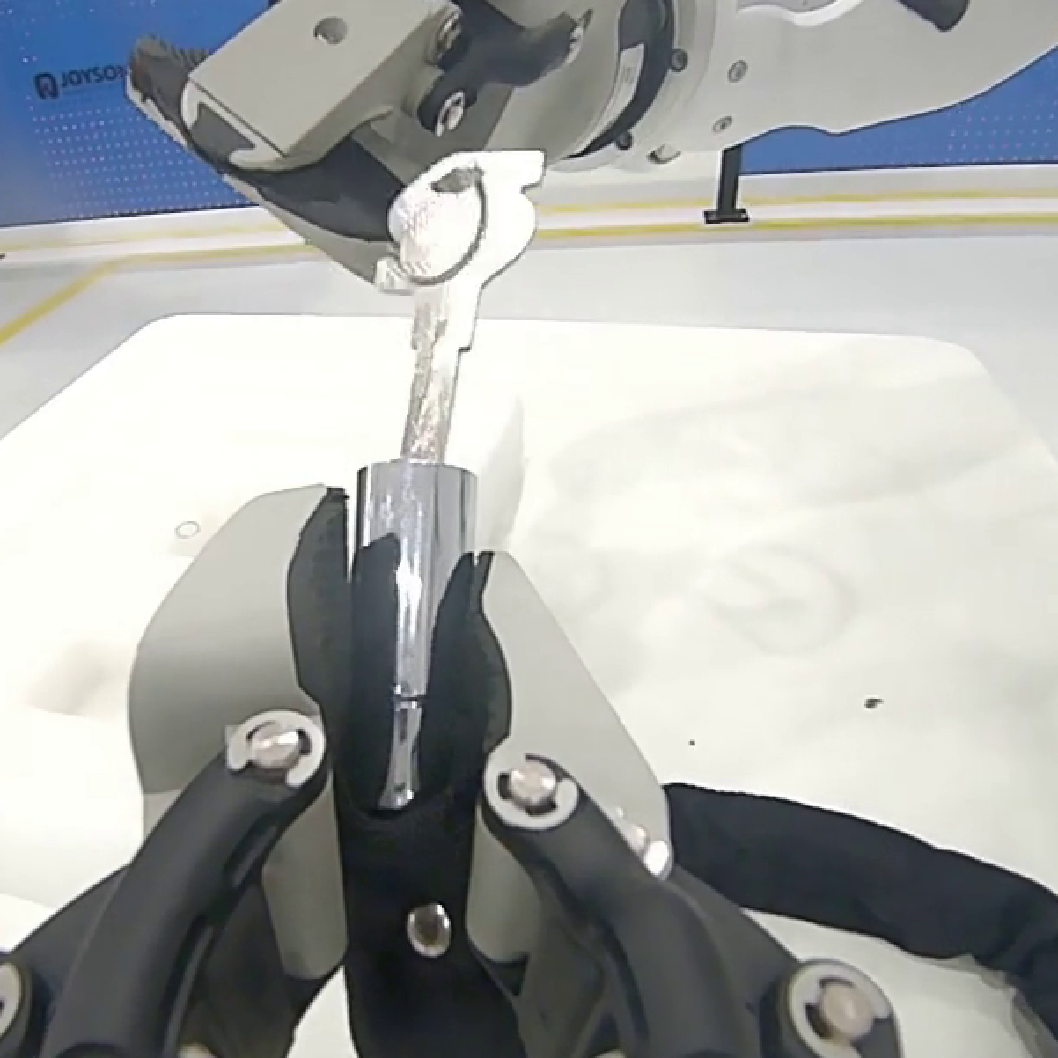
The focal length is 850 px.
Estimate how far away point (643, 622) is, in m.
0.346
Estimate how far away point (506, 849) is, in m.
0.085
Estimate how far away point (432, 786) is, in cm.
11.2
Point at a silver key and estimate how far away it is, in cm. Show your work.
Pixel: (467, 217)
Endpoints: (427, 460), (473, 152)
Apparent span = sqrt((473 - 427)**2 + (460 - 152)**2) = 311 px
Real span ~ 4.5 cm
Depth = focal length * real span / apparent span = 850 * 4.5 / 311 = 12.3 cm
